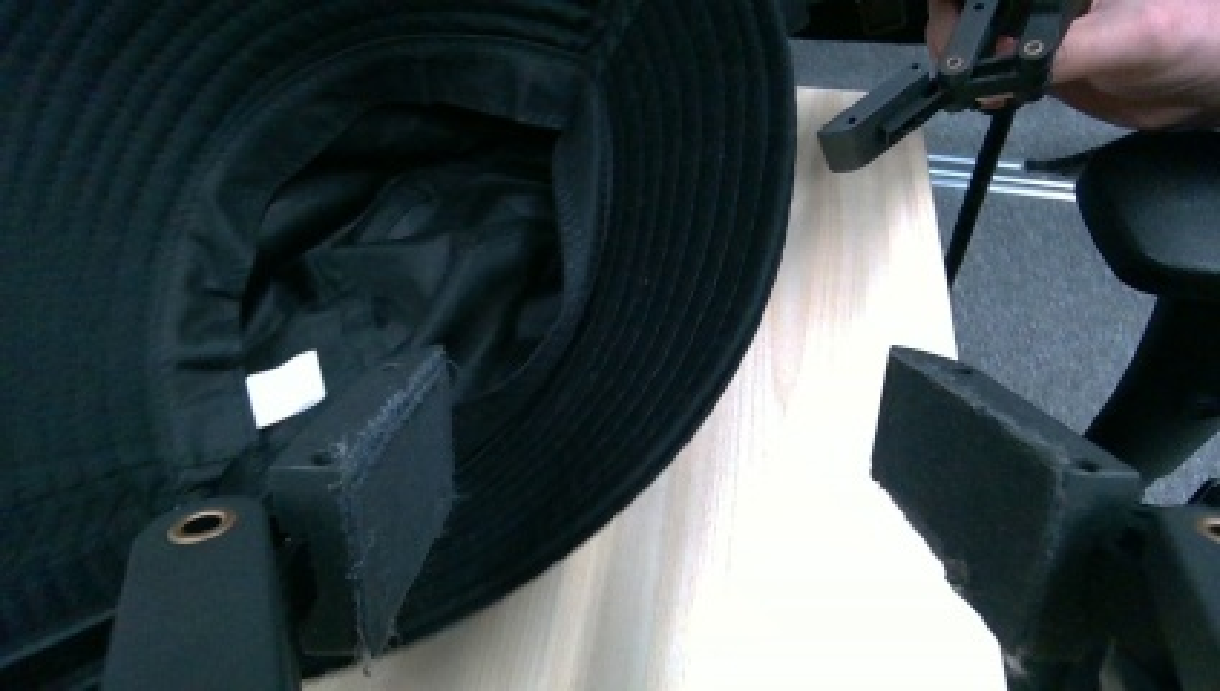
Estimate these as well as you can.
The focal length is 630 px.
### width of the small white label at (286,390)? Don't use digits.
thirty millimetres

